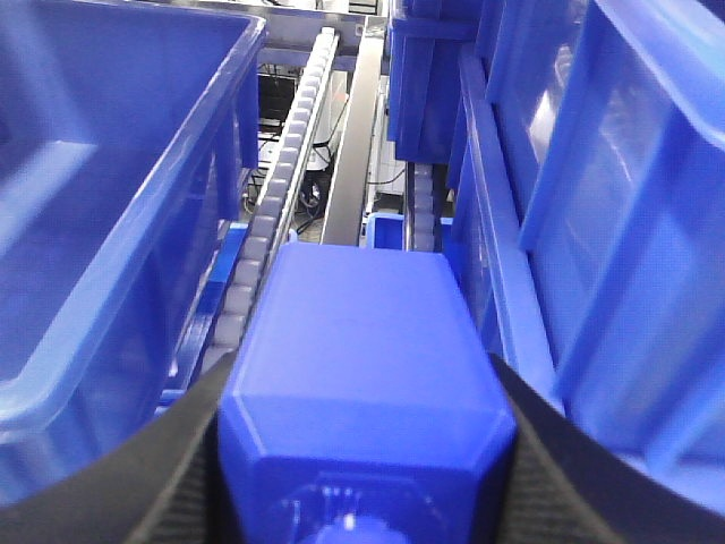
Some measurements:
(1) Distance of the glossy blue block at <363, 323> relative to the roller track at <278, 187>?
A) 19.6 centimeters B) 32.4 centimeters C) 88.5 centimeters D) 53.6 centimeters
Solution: D
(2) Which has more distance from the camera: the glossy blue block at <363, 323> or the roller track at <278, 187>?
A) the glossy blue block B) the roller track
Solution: B
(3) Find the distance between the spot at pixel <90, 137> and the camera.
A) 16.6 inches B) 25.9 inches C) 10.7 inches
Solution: B
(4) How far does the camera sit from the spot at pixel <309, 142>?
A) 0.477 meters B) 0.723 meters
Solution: B
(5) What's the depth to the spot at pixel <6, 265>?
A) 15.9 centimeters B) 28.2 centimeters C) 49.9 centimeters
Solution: C
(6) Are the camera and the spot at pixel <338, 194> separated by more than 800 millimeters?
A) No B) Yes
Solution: A
